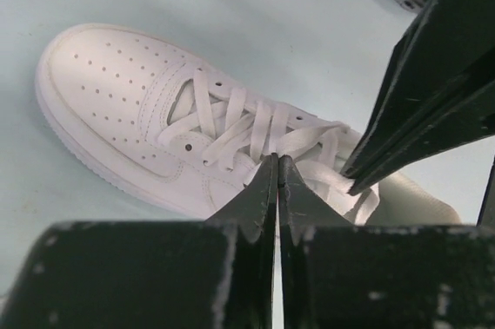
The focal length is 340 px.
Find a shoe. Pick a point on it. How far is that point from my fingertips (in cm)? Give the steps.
Where the fingertips would meet: at (277, 163), depth ≈ 14.9 cm
Shoe: at (157, 121), depth ≈ 18.8 cm
Ahead = object depth - fingertip depth = 18.8 - 14.9 = 3.9 cm
Right of the fingertips ≈ -6.7 cm
Down from the fingertips ≈ -1.9 cm
Straight-line distance = sqrt(ahead^2 + right^2 + down^2) = sqrt(3.9^2 + (-6.7)^2 + (-1.9)^2) = 8.0 cm
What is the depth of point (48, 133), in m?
0.221
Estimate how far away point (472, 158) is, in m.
0.389
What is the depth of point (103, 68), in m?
0.189
